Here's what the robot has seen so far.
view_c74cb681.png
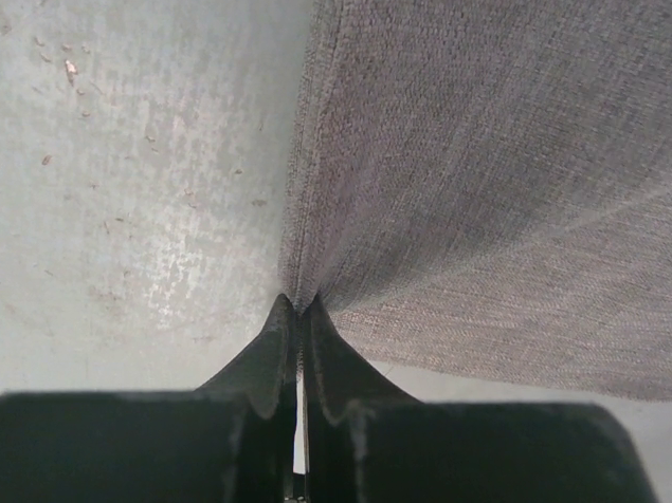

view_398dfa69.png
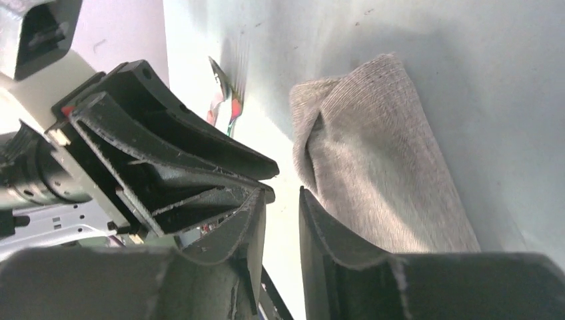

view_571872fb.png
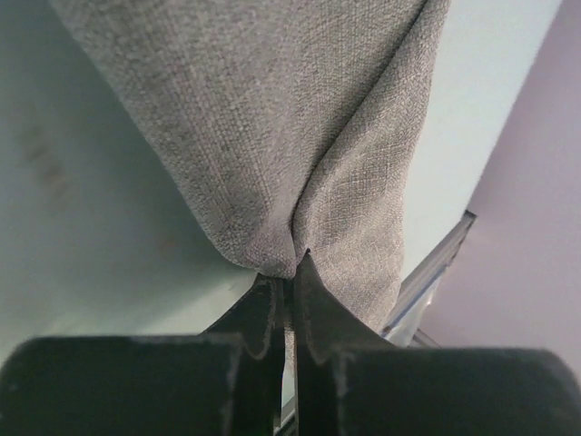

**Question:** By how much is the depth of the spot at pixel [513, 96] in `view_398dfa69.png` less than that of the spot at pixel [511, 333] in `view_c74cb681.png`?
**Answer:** 2.5 inches

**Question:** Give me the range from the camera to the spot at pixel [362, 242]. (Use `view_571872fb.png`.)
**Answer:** 6.6 inches

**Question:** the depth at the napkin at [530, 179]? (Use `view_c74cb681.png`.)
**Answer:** 4.9 inches

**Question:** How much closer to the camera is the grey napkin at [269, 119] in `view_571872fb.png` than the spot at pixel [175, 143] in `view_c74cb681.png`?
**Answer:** 1.1 inches

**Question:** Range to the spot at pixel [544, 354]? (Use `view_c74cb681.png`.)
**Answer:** 6.9 inches

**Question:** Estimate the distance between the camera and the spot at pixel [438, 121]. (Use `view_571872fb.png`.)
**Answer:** 8.3 inches

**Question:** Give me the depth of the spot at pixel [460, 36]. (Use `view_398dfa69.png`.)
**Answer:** 4.5 inches

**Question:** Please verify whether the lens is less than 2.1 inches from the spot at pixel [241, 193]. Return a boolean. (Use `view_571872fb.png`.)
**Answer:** False

